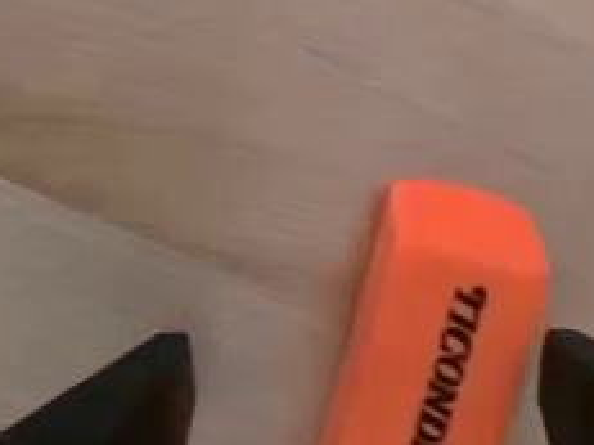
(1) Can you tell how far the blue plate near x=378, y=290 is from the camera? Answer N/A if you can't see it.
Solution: N/A
(2) Find an orange eraser and give the pixel. Answer N/A if you can't see it.
Solution: x=425, y=407
